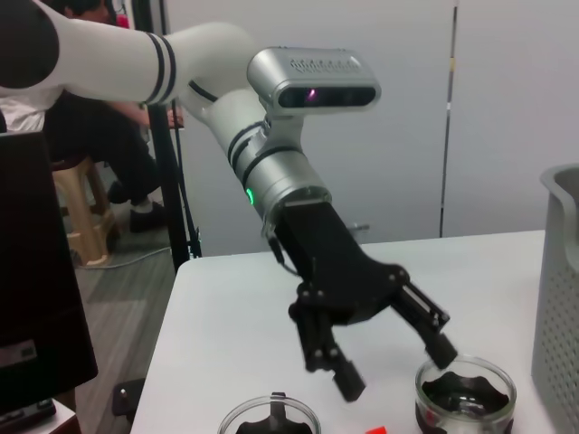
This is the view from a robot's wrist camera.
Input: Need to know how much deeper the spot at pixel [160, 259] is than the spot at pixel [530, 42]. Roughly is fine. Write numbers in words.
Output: One thousand five hundred seventy-four millimetres
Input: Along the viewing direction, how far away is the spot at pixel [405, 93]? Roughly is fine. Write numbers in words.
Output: Seven hundred sixty-four millimetres
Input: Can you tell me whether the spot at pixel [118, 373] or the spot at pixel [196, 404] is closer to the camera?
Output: The spot at pixel [196, 404]
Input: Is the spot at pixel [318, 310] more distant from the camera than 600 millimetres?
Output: No
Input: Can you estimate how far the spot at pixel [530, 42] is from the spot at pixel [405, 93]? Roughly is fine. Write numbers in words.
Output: One hundred sixty-seven millimetres
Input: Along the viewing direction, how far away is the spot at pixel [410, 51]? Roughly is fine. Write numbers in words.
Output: Seven hundred thirty-eight millimetres
